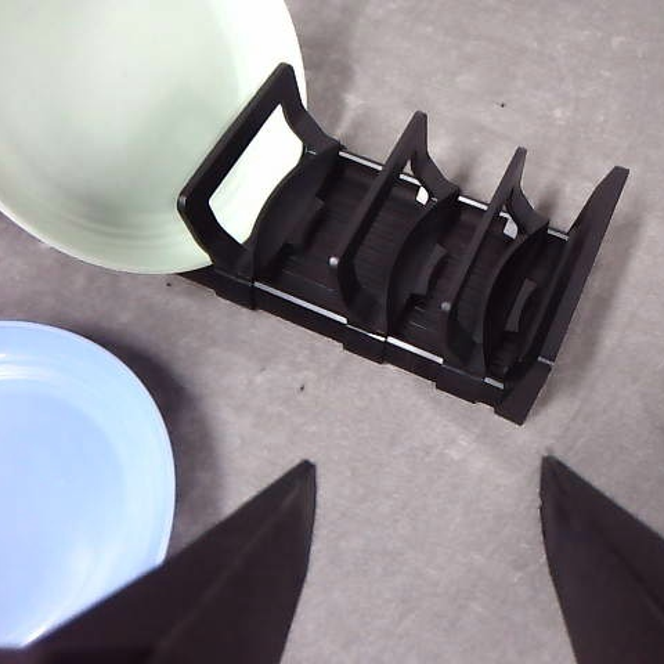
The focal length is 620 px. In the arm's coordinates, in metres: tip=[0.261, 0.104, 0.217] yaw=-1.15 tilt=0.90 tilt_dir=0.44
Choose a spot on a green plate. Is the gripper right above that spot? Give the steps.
Green plate: pixel (112, 125)
Spot straight below the gripper: (433, 607)
Offset right in the picture ≈ -0.163 m
Offset up in the picture ≈ 0.214 m
Picture right, in the arm's axes = (cos(yaw), sin(yaw)) = (cos(-1.15), sin(-1.15)) = (0.408, -0.913)
Picture up, in the arm's axes = (-sin(yaw), cos(yaw)) = (0.913, 0.408)
Move = offset right · picture right + offset up · picture up = -0.163 · (0.408, -0.913) + 0.214 · (0.913, 0.408) = (0.129, 0.236) m
Target = tip + move = (0.261, 0.104) + (0.129, 0.236) = (0.390, 0.340) m
Length of the move = √(0.129² + 0.236²) = 0.269 m
Lined up (within 0.02 m)? 0.269 ≥ 0.02, so no
